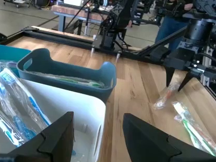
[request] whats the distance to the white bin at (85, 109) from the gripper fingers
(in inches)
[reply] Right now, the white bin at (85, 109) is 7.3 inches from the gripper tips.
